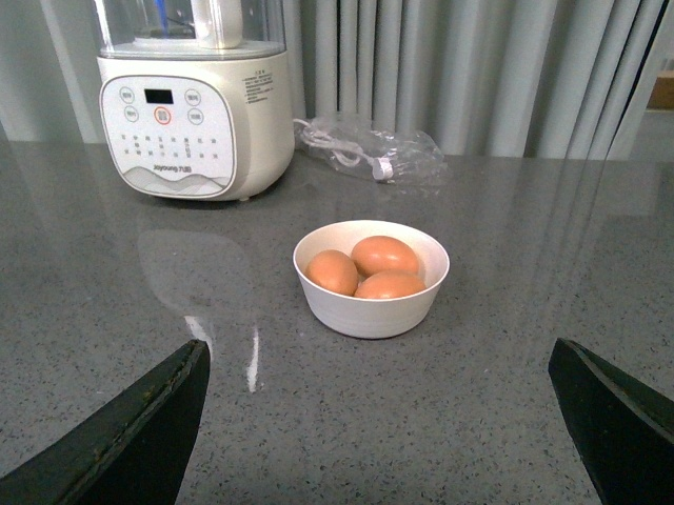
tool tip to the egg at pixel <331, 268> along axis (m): 0.193
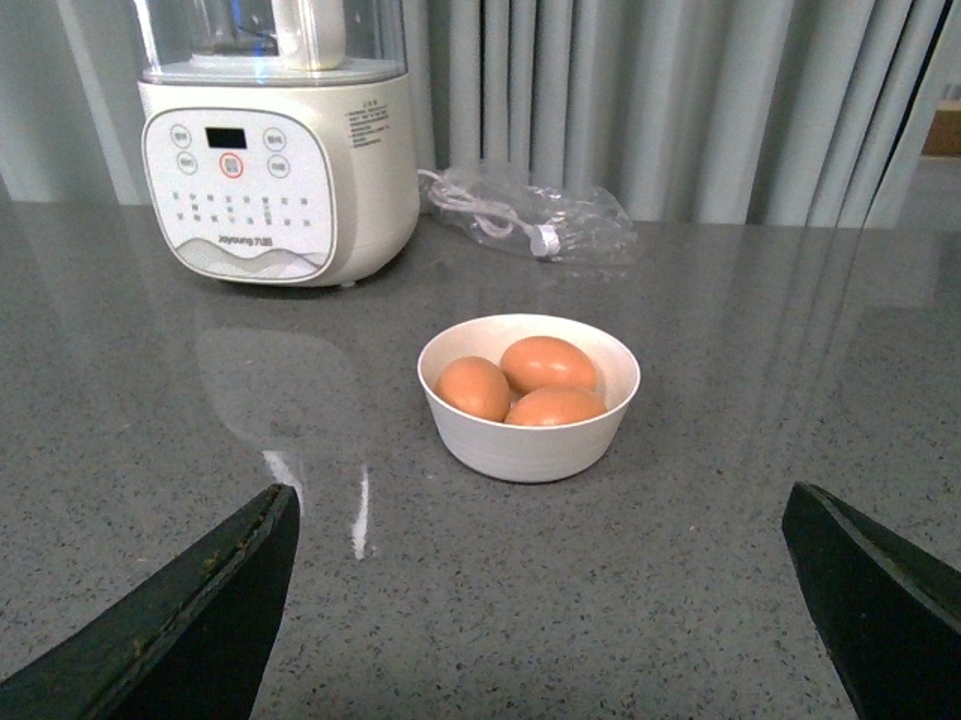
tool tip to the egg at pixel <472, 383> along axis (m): 0.193
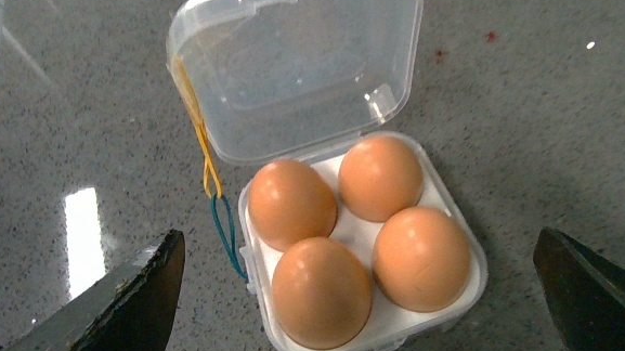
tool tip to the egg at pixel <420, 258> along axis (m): 0.052
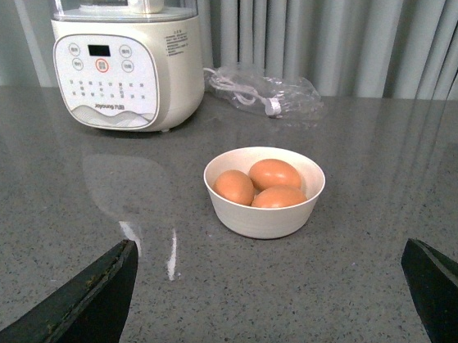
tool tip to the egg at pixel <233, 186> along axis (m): 0.191
